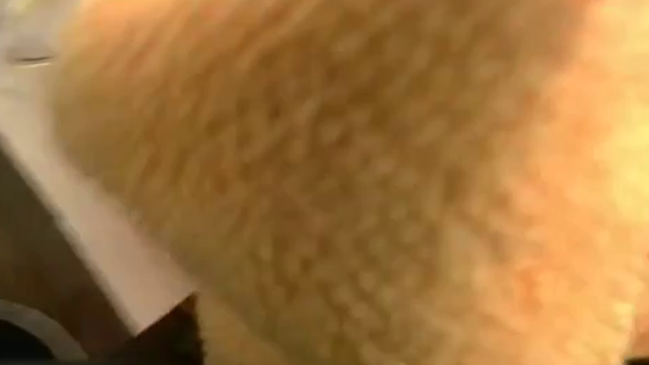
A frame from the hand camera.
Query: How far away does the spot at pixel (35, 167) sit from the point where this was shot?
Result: 0.207m
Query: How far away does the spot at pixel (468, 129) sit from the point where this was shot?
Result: 0.048m
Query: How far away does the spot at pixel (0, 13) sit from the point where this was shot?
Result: 0.195m
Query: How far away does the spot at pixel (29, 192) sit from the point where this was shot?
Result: 0.210m
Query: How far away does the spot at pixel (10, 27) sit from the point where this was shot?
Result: 0.196m
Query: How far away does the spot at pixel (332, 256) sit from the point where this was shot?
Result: 0.050m
